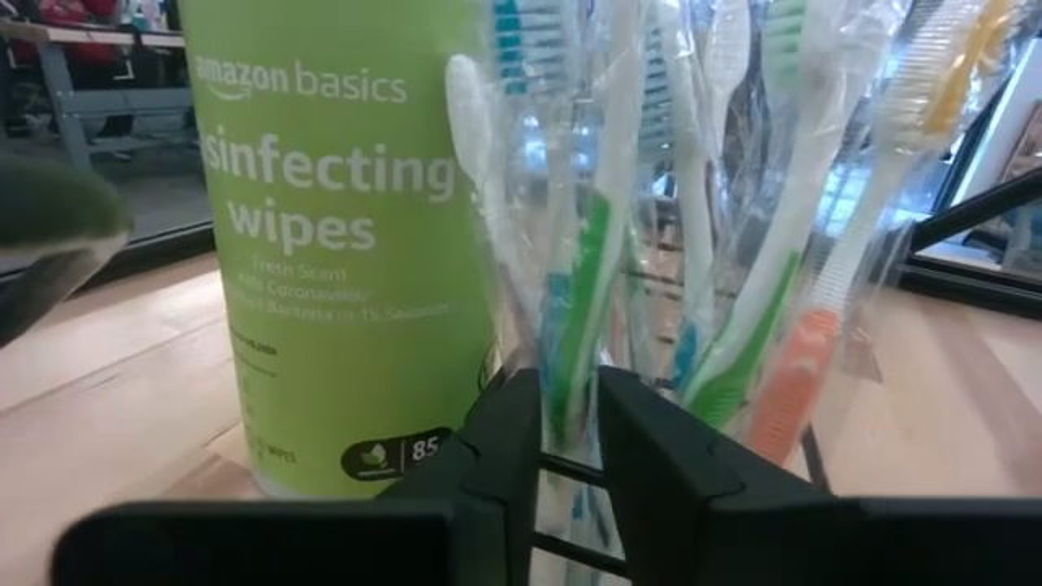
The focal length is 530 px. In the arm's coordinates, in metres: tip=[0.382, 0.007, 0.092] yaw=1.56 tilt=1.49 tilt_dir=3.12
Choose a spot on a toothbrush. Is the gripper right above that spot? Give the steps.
Toothbrush: at (722, 373)
Going straight down, the gripper lands at: (573, 389)
Error right in the picture ≈ 0.025 m
Error up in the picture ≈ -0.009 m, after correcting for the viewing angle (in raw pixels, the point is above the landing spot)
Picture right, in the arm's axes = (cos(yaw), sin(yaw)) = (cos(1.56), sin(1.56)) = (0.011, 1.000)
Picture up, in the arm's axes = (-sin(yaw), cos(yaw)) = (-1.000, 0.011)
Move = error right · picture right + error up · picture up = 0.025 · (0.011, 1.000) + (-0.009) · (-1.000, 0.011) = (0.009, 0.025) m
Target = tip + move = (0.382, 0.007) + (0.009, 0.025) = (0.391, 0.032) m
Length of the move = √(0.009² + 0.025²) = 0.027 m
Lined up (within 0.02 m)? 0.027 ≥ 0.02, so no
